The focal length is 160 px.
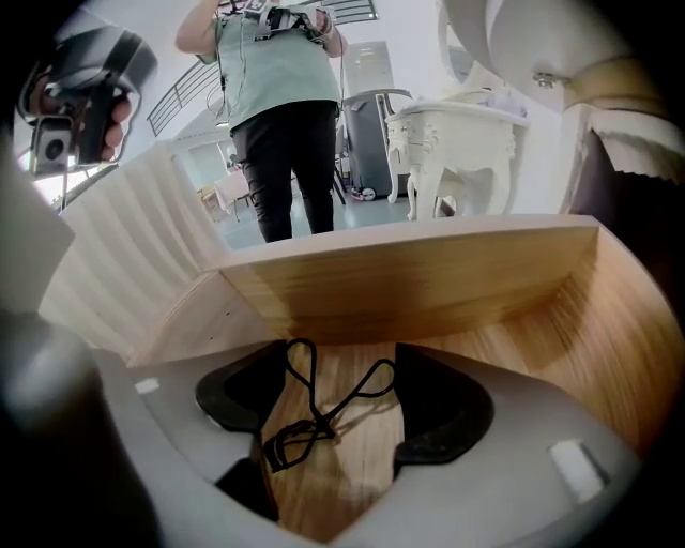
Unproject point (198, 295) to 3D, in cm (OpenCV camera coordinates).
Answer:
(-7.7, 1.5, 7.0)

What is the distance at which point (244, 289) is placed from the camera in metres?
0.09

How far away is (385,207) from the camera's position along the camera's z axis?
1.45 meters

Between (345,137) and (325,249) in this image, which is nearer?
(325,249)

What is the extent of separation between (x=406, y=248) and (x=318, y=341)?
0.09m

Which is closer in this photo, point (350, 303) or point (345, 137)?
point (350, 303)

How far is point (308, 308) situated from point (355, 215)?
145.7 centimetres

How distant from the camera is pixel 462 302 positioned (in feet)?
0.27

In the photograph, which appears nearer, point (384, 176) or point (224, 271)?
point (224, 271)

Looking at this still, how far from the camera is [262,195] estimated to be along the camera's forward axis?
20.79 inches

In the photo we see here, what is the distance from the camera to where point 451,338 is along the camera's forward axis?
101mm

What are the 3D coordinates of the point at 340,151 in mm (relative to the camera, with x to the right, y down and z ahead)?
(-1, -1252, 1500)

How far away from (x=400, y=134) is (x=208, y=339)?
0.95 metres

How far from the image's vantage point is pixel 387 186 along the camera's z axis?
150.7 centimetres

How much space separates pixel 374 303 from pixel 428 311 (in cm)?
3.8

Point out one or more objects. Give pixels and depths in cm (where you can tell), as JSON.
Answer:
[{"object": "drawer", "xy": [428, 284], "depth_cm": 7.5}, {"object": "black eyelash curler", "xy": [323, 421]}]

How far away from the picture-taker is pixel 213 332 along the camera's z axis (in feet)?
0.25

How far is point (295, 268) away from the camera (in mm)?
72
